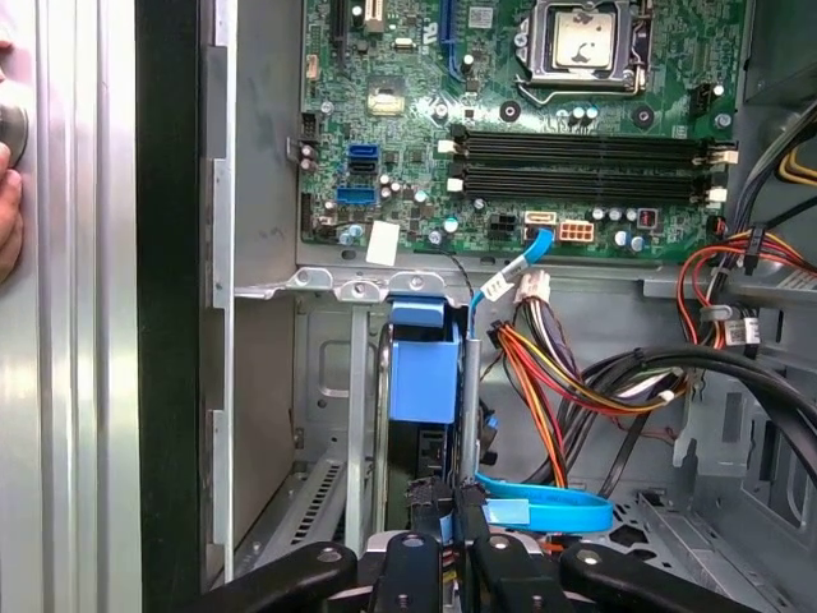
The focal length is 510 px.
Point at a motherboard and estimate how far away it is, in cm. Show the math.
Pixel: (472, 124)
Edge pixels: (301, 119), (730, 131)
Span in the image = √((730 - 301)² + (131 - 119)²) = 429 px
True span ≈ 25.1 cm
Distance from the camera = focal length × true span / span in the image = 510 × 25.1 / 429 = 29.8 cm
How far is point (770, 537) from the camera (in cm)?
24.7
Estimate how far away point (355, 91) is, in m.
0.301
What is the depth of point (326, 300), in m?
0.329
